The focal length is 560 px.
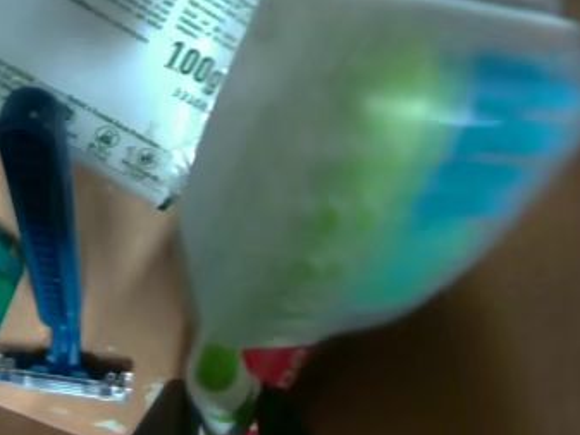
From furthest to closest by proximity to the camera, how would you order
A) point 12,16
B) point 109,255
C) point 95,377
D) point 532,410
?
point 95,377, point 109,255, point 532,410, point 12,16

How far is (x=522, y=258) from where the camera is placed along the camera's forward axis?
5.60 inches

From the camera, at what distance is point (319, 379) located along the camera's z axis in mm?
184

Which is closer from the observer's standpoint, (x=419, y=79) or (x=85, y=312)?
(x=419, y=79)

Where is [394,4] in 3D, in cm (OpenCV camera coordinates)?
(1.9, -3.9, 10.4)

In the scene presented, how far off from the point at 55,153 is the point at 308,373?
0.396ft

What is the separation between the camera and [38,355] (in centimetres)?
16.7

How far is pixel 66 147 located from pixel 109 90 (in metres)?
0.013

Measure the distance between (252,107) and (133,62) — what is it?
0.023 m

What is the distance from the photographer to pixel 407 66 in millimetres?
101

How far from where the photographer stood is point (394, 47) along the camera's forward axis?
0.101 m

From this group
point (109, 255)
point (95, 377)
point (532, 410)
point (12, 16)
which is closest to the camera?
point (12, 16)

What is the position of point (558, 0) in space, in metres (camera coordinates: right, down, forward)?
(0.060, -0.049, 0.133)

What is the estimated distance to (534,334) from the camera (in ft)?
0.425

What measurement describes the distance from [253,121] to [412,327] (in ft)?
0.277

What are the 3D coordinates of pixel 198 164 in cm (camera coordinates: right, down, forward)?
(-1.8, -1.1, 11.0)

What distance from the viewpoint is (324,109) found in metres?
0.104

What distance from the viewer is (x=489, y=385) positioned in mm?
132

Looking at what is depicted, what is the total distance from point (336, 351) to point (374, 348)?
1.7 centimetres

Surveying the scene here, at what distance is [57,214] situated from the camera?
0.108 meters

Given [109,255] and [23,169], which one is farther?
[109,255]
